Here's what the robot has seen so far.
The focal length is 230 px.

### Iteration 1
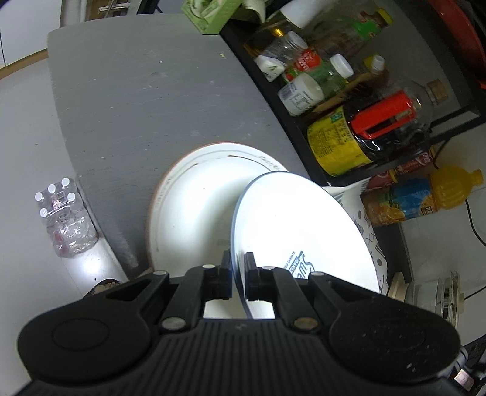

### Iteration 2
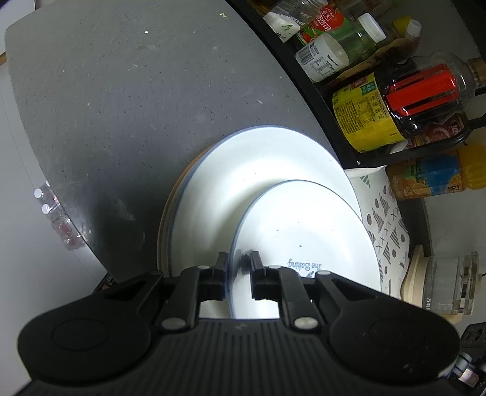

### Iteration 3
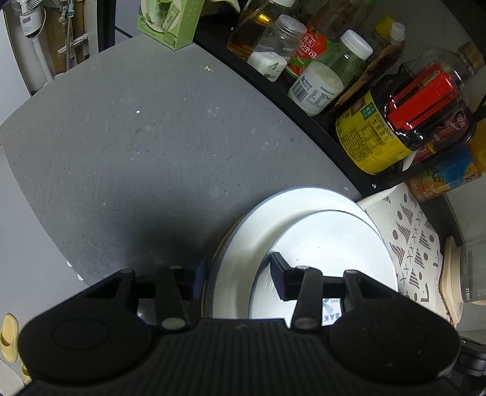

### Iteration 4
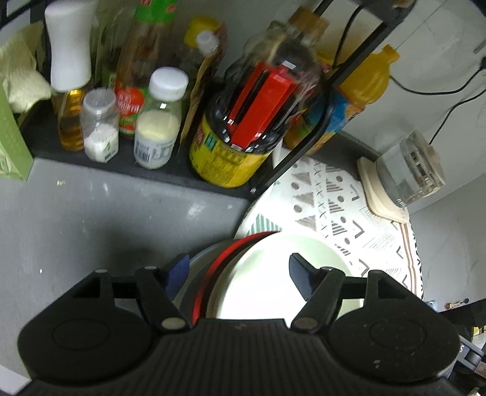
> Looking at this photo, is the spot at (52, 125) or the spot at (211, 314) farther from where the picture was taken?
It would be the spot at (52, 125).
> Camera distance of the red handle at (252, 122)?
20.7 cm.
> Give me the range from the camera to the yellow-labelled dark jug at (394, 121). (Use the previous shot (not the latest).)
Close to 19.0 cm.
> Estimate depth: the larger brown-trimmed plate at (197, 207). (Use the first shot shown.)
Its depth is about 21.5 cm.
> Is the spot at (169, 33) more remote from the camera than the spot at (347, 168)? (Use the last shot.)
no
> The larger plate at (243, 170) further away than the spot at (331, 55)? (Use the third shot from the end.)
no
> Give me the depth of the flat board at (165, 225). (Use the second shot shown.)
About 13.0 cm.
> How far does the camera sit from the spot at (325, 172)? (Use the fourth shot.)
About 44.0 cm.
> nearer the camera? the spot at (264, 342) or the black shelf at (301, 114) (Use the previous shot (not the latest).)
It's the spot at (264, 342).
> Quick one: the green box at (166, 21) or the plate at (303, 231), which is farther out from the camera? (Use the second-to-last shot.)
I'd go with the green box.
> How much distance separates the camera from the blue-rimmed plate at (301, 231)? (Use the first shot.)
The blue-rimmed plate at (301, 231) sits about 21.1 cm away.
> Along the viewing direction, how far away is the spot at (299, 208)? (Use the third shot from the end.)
That's 18.4 cm.
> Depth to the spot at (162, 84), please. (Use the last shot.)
Its depth is about 18.1 cm.
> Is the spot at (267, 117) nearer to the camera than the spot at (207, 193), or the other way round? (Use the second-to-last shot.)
The spot at (207, 193) is in front.
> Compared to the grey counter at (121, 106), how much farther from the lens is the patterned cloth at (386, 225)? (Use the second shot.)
Looks like 18.7 cm.
